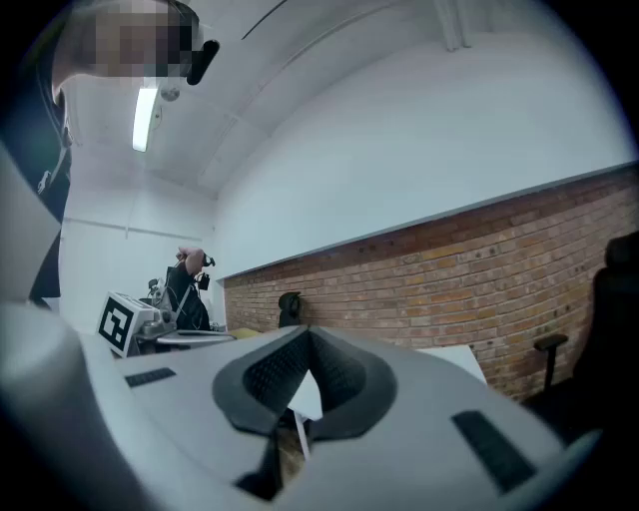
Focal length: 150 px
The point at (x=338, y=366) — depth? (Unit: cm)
roughly 7.5 cm
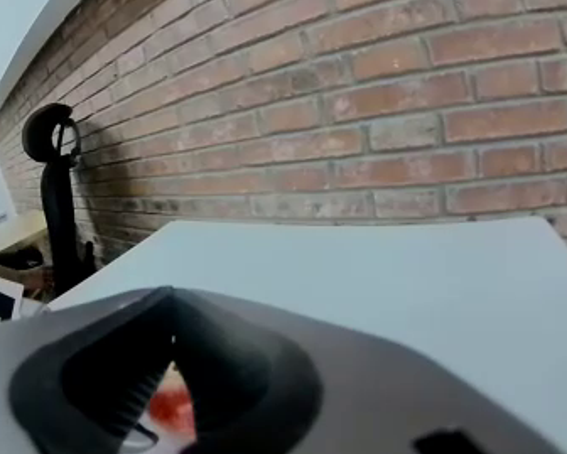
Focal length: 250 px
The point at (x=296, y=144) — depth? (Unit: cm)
roughly 45.9 cm
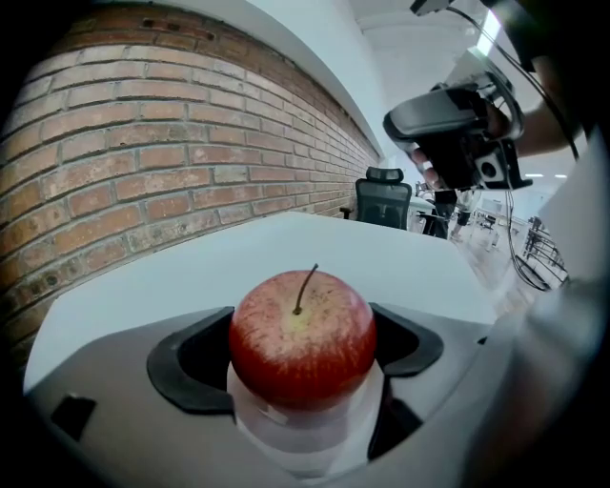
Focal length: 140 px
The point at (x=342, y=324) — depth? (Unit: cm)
roughly 6.6 cm
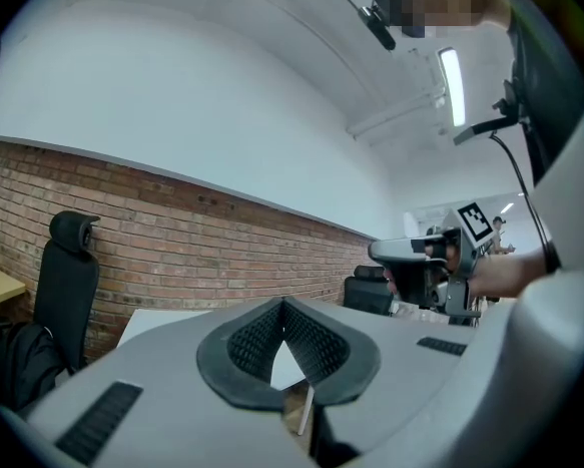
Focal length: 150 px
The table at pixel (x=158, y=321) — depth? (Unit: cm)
roughly 46.6 cm
